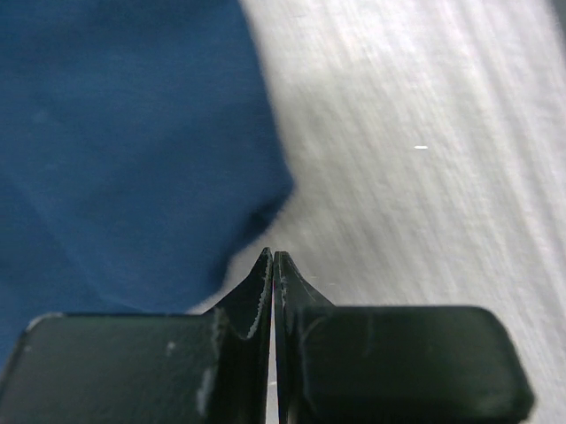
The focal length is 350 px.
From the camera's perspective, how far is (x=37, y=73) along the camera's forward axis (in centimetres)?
14.2

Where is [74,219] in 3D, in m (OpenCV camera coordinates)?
(-0.089, 0.003, 0.147)

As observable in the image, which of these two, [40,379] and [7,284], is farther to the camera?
[7,284]

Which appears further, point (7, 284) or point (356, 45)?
point (7, 284)

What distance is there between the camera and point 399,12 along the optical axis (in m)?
0.134

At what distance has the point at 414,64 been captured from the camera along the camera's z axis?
0.450 ft

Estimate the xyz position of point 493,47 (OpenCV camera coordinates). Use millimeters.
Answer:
(80, -63, 131)

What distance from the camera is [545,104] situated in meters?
0.132

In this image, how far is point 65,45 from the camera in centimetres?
14.1

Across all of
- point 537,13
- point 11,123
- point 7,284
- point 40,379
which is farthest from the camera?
point 7,284

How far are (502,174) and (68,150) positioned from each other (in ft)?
0.586

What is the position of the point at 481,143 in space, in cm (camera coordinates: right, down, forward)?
(8.1, -2.8, 14.0)

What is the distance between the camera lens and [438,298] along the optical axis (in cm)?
16.0

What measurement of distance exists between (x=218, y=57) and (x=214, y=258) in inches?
3.30

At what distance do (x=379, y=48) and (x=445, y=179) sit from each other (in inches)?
2.37

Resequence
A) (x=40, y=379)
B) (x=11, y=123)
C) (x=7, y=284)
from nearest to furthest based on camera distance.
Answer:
(x=40, y=379)
(x=11, y=123)
(x=7, y=284)

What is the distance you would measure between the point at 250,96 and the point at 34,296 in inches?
5.58

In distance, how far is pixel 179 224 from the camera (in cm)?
14.6

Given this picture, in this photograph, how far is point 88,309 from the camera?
0.533 feet

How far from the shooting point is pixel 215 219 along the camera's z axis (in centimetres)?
14.7

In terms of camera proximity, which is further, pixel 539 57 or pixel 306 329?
pixel 539 57

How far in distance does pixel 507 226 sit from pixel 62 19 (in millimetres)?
204

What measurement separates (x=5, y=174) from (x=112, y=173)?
0.054m
